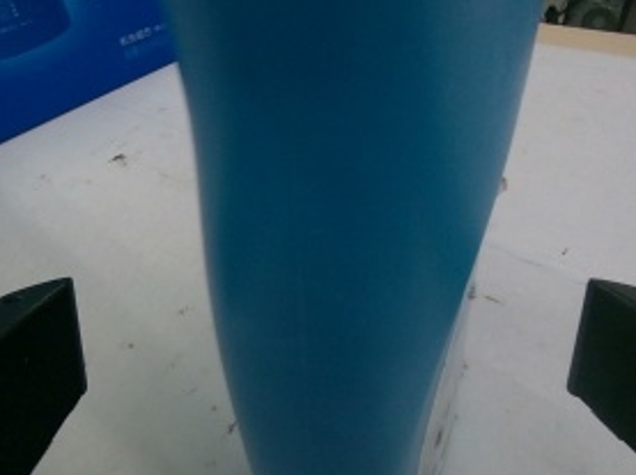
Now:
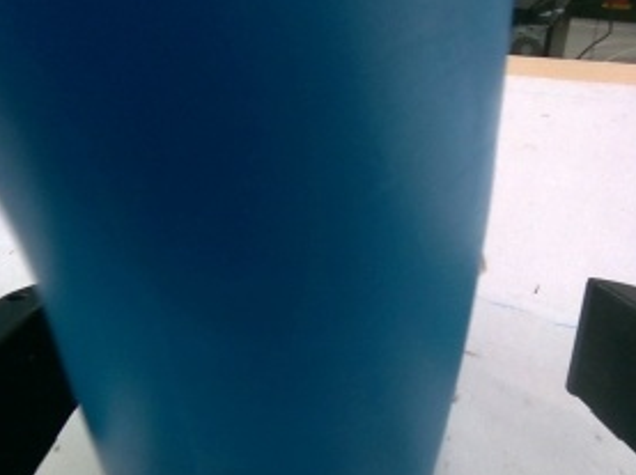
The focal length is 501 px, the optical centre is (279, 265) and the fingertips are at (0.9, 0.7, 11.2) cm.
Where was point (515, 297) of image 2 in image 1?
[544, 256]
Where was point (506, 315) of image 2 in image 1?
[533, 271]
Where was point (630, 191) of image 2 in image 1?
out of view
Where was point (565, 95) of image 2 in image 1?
[626, 72]
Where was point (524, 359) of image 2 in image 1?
[545, 311]
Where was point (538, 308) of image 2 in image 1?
[564, 268]
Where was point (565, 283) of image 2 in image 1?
[593, 249]
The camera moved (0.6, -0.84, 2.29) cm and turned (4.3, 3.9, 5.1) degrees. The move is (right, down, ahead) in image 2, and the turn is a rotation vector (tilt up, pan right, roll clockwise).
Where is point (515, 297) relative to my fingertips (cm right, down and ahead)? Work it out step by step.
Match in image 1: (544, 256)
Lens distortion: small
Corrected for the turn = (544, 256) rotated by (-4.3, -3.9, -5.1) degrees = (502, 272)
Disparity in y = 272 - 297 = -25 px
Pixels from centre = 272 - 265 = 7 px
Depth = (focal length × move down - pixels from centre × move ahead) / disparity = (501 × (-0.84) - 7 × 2.29) / (-25) = (-420.84 - 16.03) / (-25) = -436.87 / (-25) = 17.5 cm
Right of the camera = (x - centre x) × depth / focal length = (515 - 279) × 17.5 / 501 = 8.2 cm
Down from the camera = (y - centre y) × depth / focal length = (297 - 265) × 17.5 / 501 = 1.1 cm
Offset = (right, down, depth) - fingertips = (8.2, 1.1, 17.5) - (0.9, 0.7, 11.2) = (7.3, 0.4, 6.3) cm
Between the fingers? no
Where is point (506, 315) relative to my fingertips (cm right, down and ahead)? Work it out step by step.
Match in image 1: (533, 271)
Lens distortion: small
Corrected for the turn = (533, 271) rotated by (-4.3, -3.9, -5.1) degrees = (493, 287)
Disparity in y = 287 - 315 = -28 px
Pixels from centre = 287 - 265 = 22 px
Depth = (focal length × move down - pixels from centre × move ahead) / disparity = (501 × (-0.84) - 22 × 2.29) / (-28) = (-420.84 - 50.38) / (-28) = -471.22 / (-28) = 16.8 cm
Right of the camera = (x - centre x) × depth / focal length = (506 - 279) × 16.8 / 501 = 7.6 cm
Down from the camera = (y - centre y) × depth / focal length = (315 - 265) × 16.8 / 501 = 1.7 cm
Offset = (right, down, depth) - fingertips = (7.6, 1.7, 16.8) - (0.9, 0.7, 11.2) = (6.7, 1.0, 5.6) cm
Between the fingers? no
